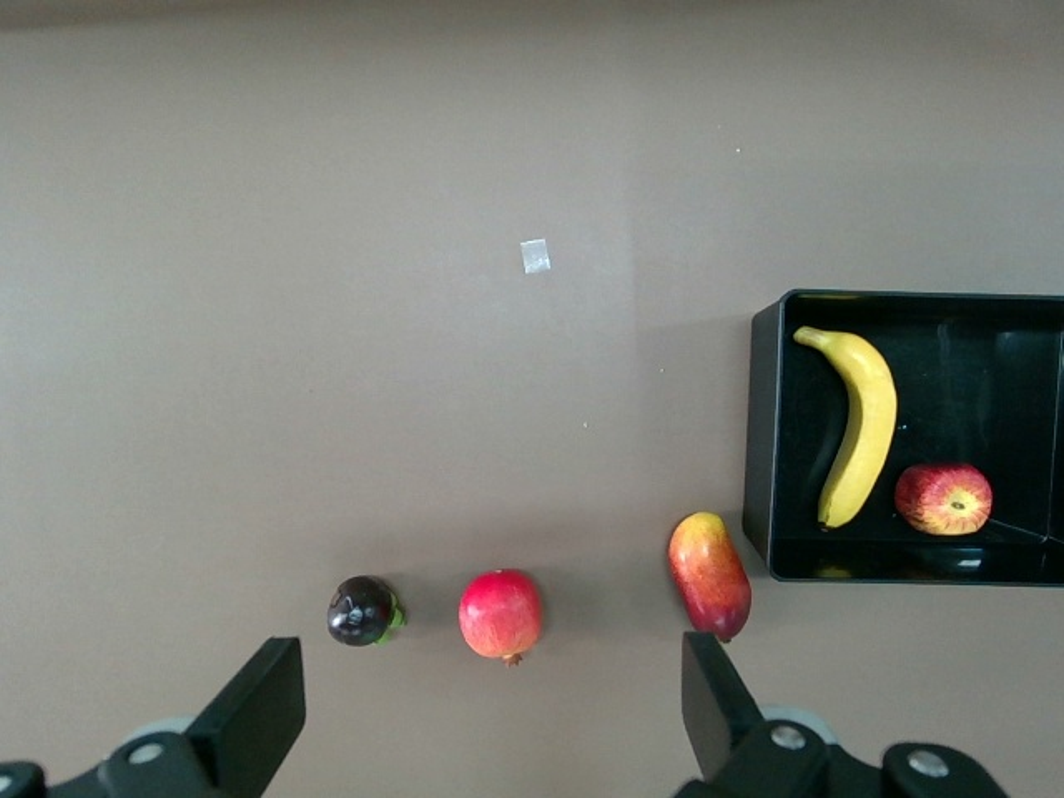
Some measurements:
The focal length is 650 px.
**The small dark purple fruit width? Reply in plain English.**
The width of the small dark purple fruit is 2.7 inches.

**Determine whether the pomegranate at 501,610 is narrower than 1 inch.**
Nope

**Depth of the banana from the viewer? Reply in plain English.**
Judging by eye, the banana is 22.9 inches from the camera.

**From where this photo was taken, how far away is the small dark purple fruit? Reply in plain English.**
The small dark purple fruit lies at roughly 23.0 inches from the camera.

